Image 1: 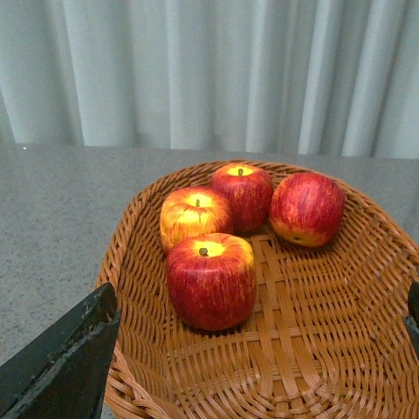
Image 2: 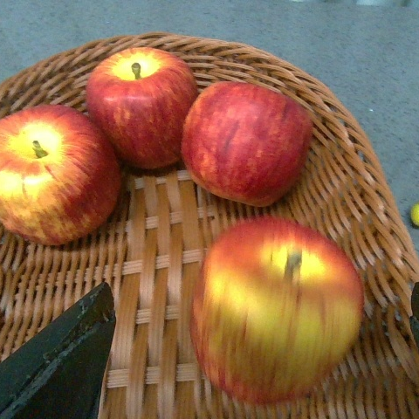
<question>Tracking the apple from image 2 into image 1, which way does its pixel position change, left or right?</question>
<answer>right</answer>
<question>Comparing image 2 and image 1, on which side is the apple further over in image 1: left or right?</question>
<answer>right</answer>
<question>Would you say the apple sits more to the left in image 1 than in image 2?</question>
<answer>no</answer>
